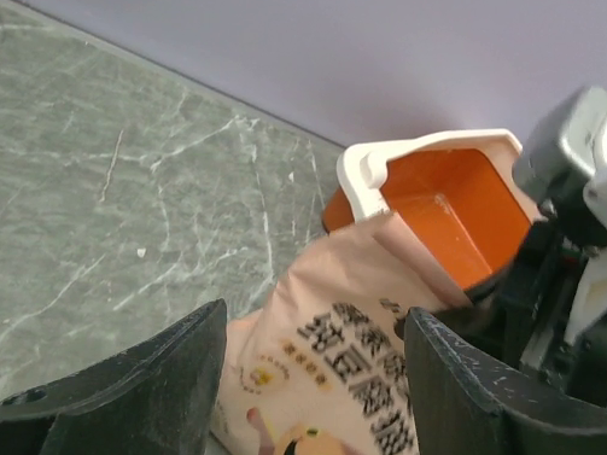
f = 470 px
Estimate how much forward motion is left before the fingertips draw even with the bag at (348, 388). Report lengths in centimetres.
6.1cm from the fingertips.
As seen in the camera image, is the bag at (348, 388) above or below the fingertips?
The bag at (348, 388) appears below the fingertips in the camera image.
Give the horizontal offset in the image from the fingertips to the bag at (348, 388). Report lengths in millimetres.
I'd say 15mm right.
